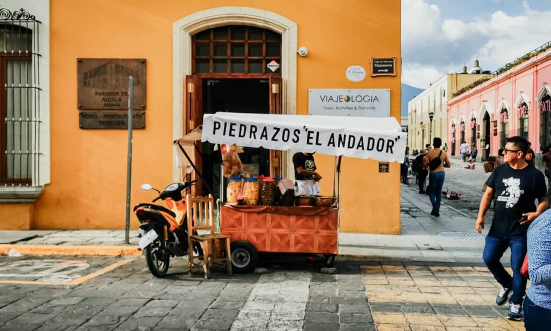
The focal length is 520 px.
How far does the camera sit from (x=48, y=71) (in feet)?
34.3

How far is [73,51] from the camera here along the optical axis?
10484mm

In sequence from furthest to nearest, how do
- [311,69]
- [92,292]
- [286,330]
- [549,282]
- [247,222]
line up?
[311,69], [247,222], [92,292], [286,330], [549,282]

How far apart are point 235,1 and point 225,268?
564cm

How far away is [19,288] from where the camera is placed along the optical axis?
19.8 ft

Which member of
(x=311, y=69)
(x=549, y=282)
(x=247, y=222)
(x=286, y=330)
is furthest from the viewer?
(x=311, y=69)

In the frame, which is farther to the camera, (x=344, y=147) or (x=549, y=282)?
(x=344, y=147)

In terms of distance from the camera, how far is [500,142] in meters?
35.8

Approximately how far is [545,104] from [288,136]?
2544cm

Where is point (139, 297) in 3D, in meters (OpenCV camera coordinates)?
(-1.51, 1.46, 5.75)

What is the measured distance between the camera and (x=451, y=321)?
5.01 metres

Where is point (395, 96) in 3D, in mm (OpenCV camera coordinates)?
(2373, -1365, 10250)

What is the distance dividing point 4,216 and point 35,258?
2714 mm

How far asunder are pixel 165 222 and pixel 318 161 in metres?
4.23

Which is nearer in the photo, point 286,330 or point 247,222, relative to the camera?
point 286,330

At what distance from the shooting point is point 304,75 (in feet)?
33.9

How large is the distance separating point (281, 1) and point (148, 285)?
6442 mm

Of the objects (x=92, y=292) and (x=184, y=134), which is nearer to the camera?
(x=92, y=292)

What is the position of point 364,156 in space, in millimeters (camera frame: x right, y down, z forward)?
(1175, -117, 6855)

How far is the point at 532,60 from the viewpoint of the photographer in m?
28.0

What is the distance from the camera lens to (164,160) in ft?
34.5

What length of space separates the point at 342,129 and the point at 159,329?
3.51 metres

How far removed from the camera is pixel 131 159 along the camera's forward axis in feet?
29.6
